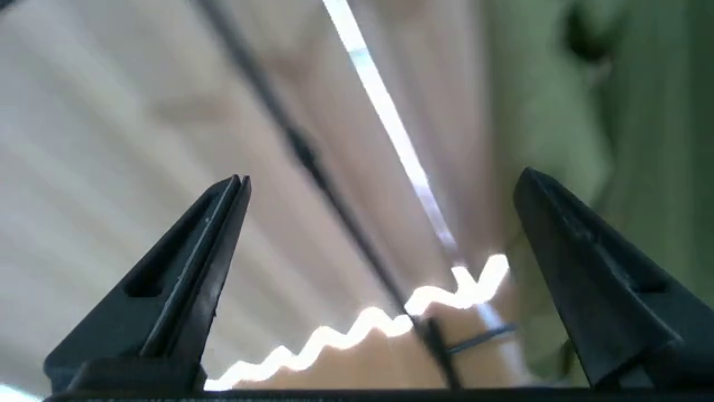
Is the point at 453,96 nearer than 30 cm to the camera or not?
no
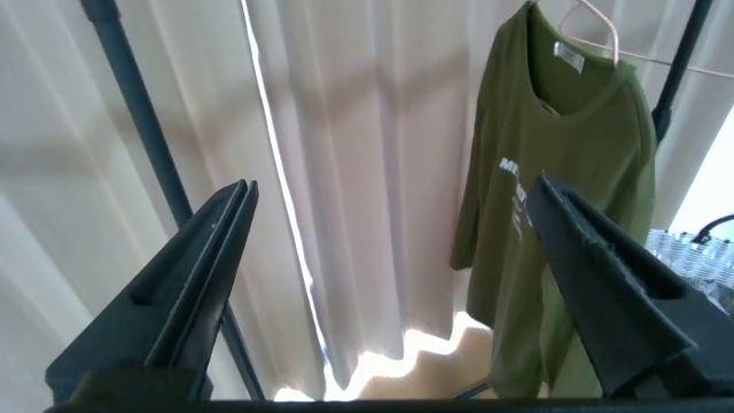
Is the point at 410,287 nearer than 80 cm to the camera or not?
no
